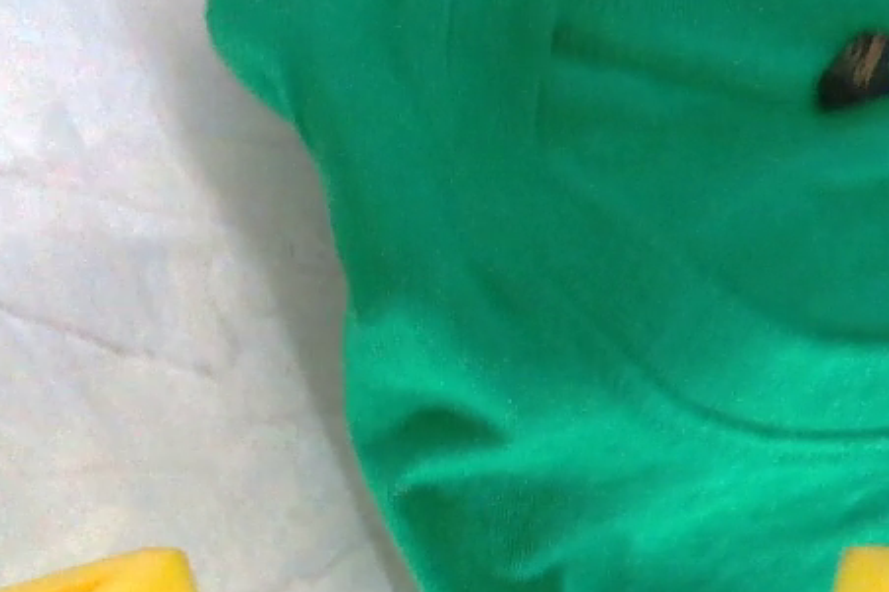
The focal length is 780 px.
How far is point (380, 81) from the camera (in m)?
0.11
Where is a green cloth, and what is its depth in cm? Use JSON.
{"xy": [697, 333], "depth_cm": 12.0}
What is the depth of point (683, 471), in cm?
12.7
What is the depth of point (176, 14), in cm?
13.1
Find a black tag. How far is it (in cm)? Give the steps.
Location: (858, 77)
Opposite edges: (857, 36), (857, 103)
Apparent size = 103 − 36 = 67 px
True size ≈ 1.3 cm
Depth = focal length × true size ÷ apparent size = 780 × 1.3 ÷ 67 = 15.1 cm
